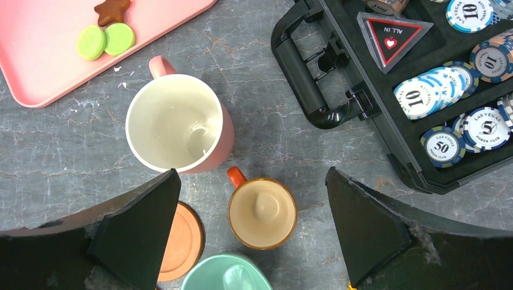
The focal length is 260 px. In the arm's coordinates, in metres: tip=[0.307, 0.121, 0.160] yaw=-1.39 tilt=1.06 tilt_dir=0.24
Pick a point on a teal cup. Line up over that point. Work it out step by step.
Teal cup: at (227, 271)
Spot straight below the gripper: (263, 181)
Gap right in the image ≈ -0.044 m
Gap up in the image ≈ -0.097 m
Image right, in the arm's axes = (cos(yaw), sin(yaw)) = (cos(-1.39), sin(-1.39)) = (0.180, -0.984)
Image up, in the arm's axes = (-sin(yaw), cos(yaw)) = (0.984, 0.180)
Move = gap right × image right + gap up × image up = -0.044 × (0.180, -0.984) + (-0.097) × (0.984, 0.180) = (-0.103, 0.026) m
Target = tip + move = (0.307, 0.121) + (-0.103, 0.026) = (0.204, 0.147) m
Length of the move = √((-0.103)² + 0.026²) = 0.106 m
Lined up to begin with (within 0.02 m)? 0.106 ≥ 0.02, so no
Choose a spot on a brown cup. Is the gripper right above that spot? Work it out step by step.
Brown cup: at (262, 209)
Spot straight below the gripper: (263, 181)
Gap right in the image ≈ -0.005 m
Gap up in the image ≈ -0.031 m
Image right, in the arm's axes = (cos(yaw), sin(yaw)) = (cos(-1.39), sin(-1.39)) = (0.180, -0.984)
Image up, in the arm's axes = (-sin(yaw), cos(yaw)) = (0.984, 0.180)
Move = gap right × image right + gap up × image up = -0.005 × (0.180, -0.984) + (-0.031) × (0.984, 0.180) = (-0.031, -0.001) m
Target = tip + move = (0.307, 0.121) + (-0.031, -0.001) = (0.276, 0.120) m
Length of the move = √((-0.031)² + (-0.001)²) = 0.031 m
Lined up (within 0.02 m)? 0.031 ≥ 0.02, so no
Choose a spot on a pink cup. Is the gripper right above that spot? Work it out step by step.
Pink cup: at (178, 127)
Spot straight below the gripper: (263, 181)
Gap right in the image ≈ -0.093 m
Gap up in the image ≈ 0.059 m
Image right, in the arm's axes = (cos(yaw), sin(yaw)) = (cos(-1.39), sin(-1.39)) = (0.180, -0.984)
Image up, in the arm's axes = (-sin(yaw), cos(yaw)) = (0.984, 0.180)
Move = gap right × image right + gap up × image up = -0.093 × (0.180, -0.984) + 0.059 × (0.984, 0.180) = (0.041, 0.102) m
Target = tip + move = (0.307, 0.121) + (0.041, 0.102) = (0.348, 0.223) m
Length of the move = √(0.041² + 0.102²) = 0.110 m
Lined up (within 0.02 m)? 0.110 ≥ 0.02, so no
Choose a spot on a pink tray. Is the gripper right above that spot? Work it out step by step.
Pink tray: at (45, 69)
Spot straight below the gripper: (263, 181)
Gap right in the image ≈ -0.294 m
Gap up in the image ≈ 0.149 m
Image right, in the arm's axes = (cos(yaw), sin(yaw)) = (cos(-1.39), sin(-1.39)) = (0.180, -0.984)
Image up, in the arm's axes = (-sin(yaw), cos(yaw)) = (0.984, 0.180)
Move = gap right × image right + gap up × image up = -0.294 × (0.180, -0.984) + 0.149 × (0.984, 0.180) = (0.094, 0.316) m
Target = tip + move = (0.307, 0.121) + (0.094, 0.316) = (0.401, 0.437) m
Length of the move = √(0.094² + 0.316²) = 0.330 m
Lined up (within 0.02 m)? 0.330 ≥ 0.02, so no
